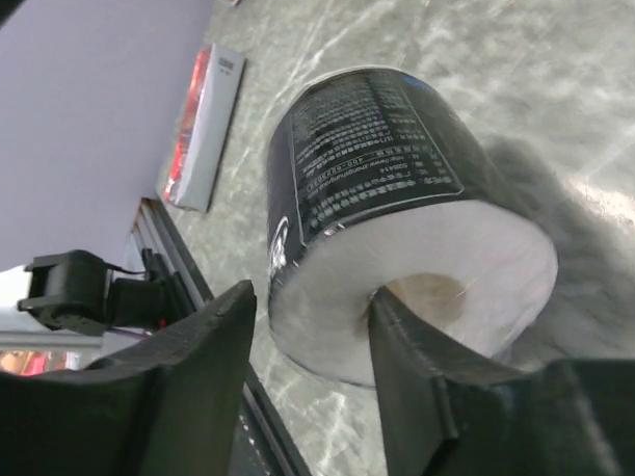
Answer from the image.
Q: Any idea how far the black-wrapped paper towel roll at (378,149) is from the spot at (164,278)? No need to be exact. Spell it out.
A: forty-nine centimetres
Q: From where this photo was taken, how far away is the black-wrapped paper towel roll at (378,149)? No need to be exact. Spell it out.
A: thirteen centimetres
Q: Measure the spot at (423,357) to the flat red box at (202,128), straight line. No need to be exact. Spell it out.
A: forty-six centimetres
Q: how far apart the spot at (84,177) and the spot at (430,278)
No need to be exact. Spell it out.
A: seventy-three centimetres
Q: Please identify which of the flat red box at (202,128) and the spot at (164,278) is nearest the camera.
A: the flat red box at (202,128)
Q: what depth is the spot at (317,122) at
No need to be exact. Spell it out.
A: sixteen centimetres
